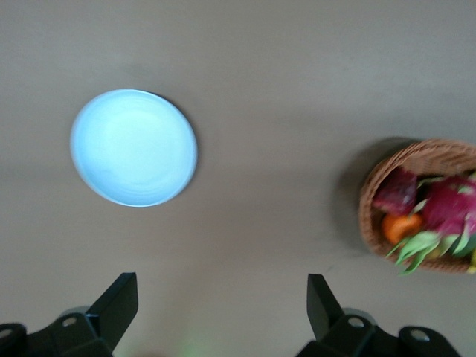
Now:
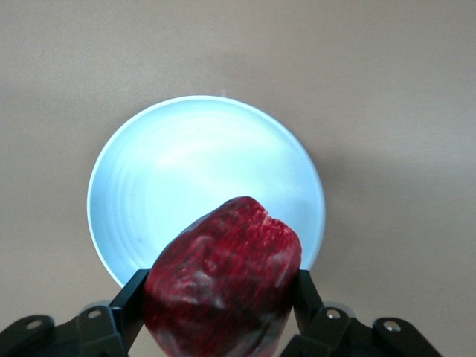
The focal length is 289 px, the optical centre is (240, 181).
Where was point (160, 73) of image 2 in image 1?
[95, 81]
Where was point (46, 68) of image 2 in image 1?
[31, 87]
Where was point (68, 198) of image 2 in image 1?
[60, 157]
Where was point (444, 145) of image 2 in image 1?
[251, 95]
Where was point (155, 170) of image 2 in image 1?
[104, 133]
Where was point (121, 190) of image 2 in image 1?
[88, 146]
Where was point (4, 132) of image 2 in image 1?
[15, 126]
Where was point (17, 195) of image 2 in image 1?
[31, 160]
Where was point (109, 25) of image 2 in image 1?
[61, 59]
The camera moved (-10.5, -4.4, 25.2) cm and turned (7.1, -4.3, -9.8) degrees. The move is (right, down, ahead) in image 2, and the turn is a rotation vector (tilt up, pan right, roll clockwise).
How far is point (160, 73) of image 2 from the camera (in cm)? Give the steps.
In image 1: (95, 81)
Lens distortion: small
Corrected for the turn = (95, 81) rotated by (-7.1, 4.3, 9.8) degrees = (141, 102)
Disparity in y = 102 - 73 = 29 px
Pixels from centre = 102 - 181 = -79 px
Depth = (focal length * move down - pixels from centre * move ahead) / disparity = (289 * (-4.4) - (-79) * 25.2) / 29 = (-1271.6 - (-1990.8)) / 29 = 719.2 / 29 = 24.8 cm
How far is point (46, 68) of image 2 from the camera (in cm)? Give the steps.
In image 1: (31, 87)
Lens distortion: small
Corrected for the turn = (31, 87) rotated by (-7.1, 4.3, 9.8) degrees = (83, 99)
Disparity in x = 83 - 46 = 37 px
Pixels from centre = 83 - 240 = -157 px
Depth = (focal length * move right - pixels from centre * move ahead) / disparity = (289 * (-10.5) - (-157) * 25.2) / 37 = (-3034.5 - (-3956.4)) / 37 = 921.9 / 37 = 24.9 cm
